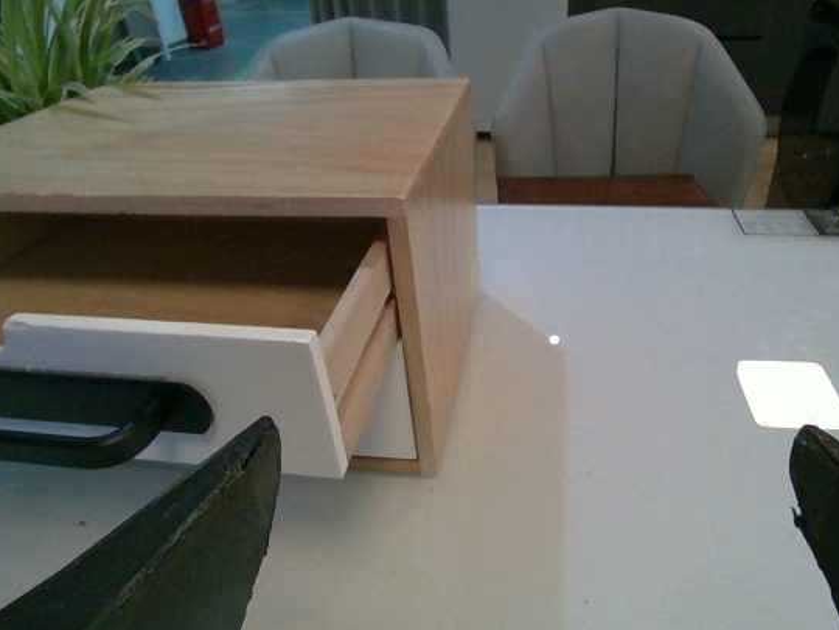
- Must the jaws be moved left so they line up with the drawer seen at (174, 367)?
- Yes.
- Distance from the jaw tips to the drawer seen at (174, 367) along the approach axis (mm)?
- Approx. 135 mm.
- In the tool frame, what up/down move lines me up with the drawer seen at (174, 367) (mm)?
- Down: 83 mm.
